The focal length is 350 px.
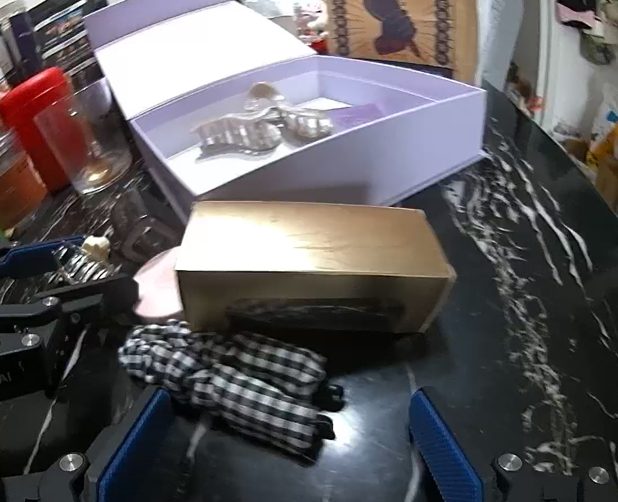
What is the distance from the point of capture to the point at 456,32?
0.891 feet

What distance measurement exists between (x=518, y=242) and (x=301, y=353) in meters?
0.14

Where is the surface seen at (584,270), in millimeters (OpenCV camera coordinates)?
(162, 5, 156)

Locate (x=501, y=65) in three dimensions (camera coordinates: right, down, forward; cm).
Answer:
(36.6, -36.6, 52.0)

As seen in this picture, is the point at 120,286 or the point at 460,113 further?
the point at 460,113

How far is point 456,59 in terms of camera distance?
0.952ft

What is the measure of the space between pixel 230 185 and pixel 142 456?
113 mm

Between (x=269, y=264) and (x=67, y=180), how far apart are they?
0.39 m

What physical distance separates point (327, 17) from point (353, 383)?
379mm

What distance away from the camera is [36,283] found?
22.1 cm

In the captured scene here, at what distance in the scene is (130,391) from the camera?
0.459 ft

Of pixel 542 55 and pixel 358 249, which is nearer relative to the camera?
pixel 358 249

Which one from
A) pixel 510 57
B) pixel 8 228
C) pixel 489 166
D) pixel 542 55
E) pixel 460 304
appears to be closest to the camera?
pixel 460 304

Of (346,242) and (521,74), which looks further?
(521,74)

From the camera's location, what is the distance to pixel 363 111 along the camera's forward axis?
29.7 centimetres

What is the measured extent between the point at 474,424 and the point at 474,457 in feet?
0.16

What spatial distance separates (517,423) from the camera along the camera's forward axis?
106 mm

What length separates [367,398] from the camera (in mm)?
126

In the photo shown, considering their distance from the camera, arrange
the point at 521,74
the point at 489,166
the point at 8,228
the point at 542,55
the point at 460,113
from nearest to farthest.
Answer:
the point at 460,113 → the point at 489,166 → the point at 8,228 → the point at 542,55 → the point at 521,74

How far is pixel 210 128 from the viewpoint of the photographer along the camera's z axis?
293 mm

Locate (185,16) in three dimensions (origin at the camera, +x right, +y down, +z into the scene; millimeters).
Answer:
(-171, -352, 400)

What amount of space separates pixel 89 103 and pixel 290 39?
247mm

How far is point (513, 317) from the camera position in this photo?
0.468 feet
